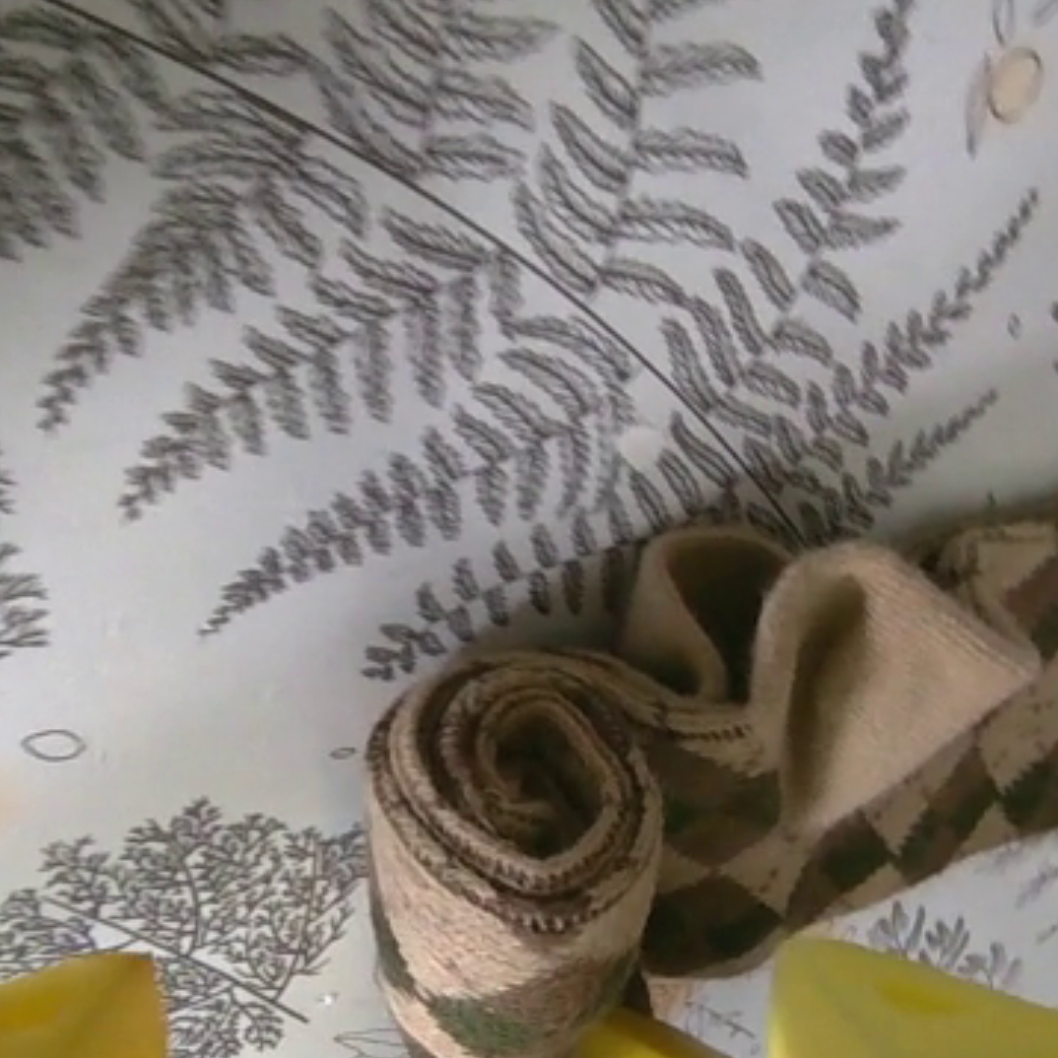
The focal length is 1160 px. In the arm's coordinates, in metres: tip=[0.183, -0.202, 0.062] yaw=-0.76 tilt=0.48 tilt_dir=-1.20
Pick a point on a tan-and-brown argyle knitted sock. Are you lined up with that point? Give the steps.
Tan-and-brown argyle knitted sock: pixel (814, 728)
Where the gripper would land: (269, 640)
Offset right in the image ≈ 0.062 m
Offset up in the image ≈ -0.021 m
Image right, in the arm's axes = (cos(yaw), sin(yaw)) = (cos(-0.76), sin(-0.76)) = (0.725, -0.689)
Image up, in the arm's axes = (-sin(yaw), cos(yaw)) = (0.689, 0.725)
Move = offset right × image right + offset up × image up = 0.062 × (0.725, -0.689) + (-0.021) × (0.689, 0.725) = (0.030, -0.058) m
Target = tip + move = (0.183, -0.202) + (0.030, -0.058) = (0.213, -0.260) m
Length of the move = √(0.030² + (-0.058)²) = 0.065 m
Lined up (within 0.02 m)? 0.065 ≥ 0.02, so no
